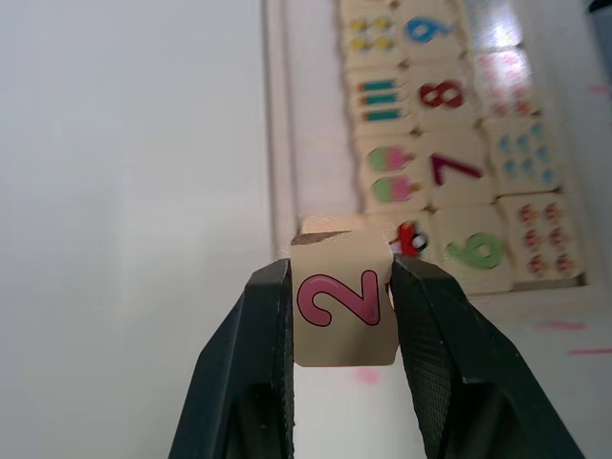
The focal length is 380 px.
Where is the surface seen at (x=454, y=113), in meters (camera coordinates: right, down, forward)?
(0.066, -0.052, 0.168)

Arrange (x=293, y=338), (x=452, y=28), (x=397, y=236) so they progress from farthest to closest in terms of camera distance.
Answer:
(x=452, y=28) → (x=397, y=236) → (x=293, y=338)

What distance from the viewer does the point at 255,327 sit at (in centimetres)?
6.9

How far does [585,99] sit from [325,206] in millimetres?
132

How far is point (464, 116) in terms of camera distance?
168mm

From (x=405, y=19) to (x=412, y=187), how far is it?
0.089 metres

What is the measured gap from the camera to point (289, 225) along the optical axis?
0.532ft

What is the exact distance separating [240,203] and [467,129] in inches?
4.15

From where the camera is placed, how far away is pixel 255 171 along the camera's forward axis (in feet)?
0.561

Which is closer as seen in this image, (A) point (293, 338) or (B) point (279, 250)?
(A) point (293, 338)

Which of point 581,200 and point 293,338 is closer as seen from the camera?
point 293,338

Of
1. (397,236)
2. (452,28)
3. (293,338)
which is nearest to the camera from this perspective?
(293,338)

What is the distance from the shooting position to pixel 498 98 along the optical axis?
17.0 centimetres

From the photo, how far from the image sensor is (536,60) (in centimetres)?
17.7

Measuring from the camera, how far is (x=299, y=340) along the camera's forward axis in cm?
9.6

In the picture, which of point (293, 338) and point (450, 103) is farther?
point (450, 103)

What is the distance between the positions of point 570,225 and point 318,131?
0.113m

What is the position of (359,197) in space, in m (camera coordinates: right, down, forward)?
(0.022, -0.014, 0.162)

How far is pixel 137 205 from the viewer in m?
0.170

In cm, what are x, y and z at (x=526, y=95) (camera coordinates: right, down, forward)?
(10.0, -6.1, 17.0)

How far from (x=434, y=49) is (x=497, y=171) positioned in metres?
0.067

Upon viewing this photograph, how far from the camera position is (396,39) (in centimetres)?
18.1

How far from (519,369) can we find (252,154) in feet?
0.460
